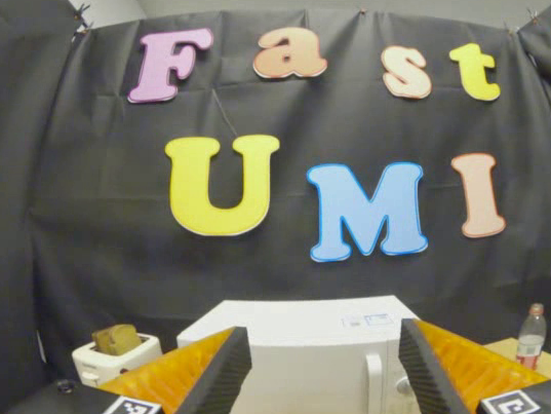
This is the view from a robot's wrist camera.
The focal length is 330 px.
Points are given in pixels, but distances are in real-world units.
Distance, the spot at (498, 51) to the spot at (537, 274)? Tell me briefly.
Answer: About 1.055 m apart.
How far away from the viewer does the spot at (130, 155) sit? Tell me briefly.
Answer: 0.974 m, roughly.
quick check: the spot at (498, 51) or the spot at (221, 315) closer to cam? Tell me briefly.
Answer: Looks like the spot at (221, 315).
Compute the depth of the spot at (537, 274) in camera coordinates. Tell me briefly.
Answer: 0.820 m or so.
What is the distance between the camera and the spot at (478, 180)? Tell me briefly.
Answer: Looks like 0.936 m.
Tell me the distance from the camera to the spot at (284, 151). Tell me briefly.
Answer: That's 0.987 m.
Give me the depth of the spot at (331, 113). Tell me briefly.
Answer: Roughly 1.002 m from the viewpoint.
How far is the spot at (478, 180) to the spot at (331, 113)? Tell me briefly.
Answer: Straight line: 0.557 m.
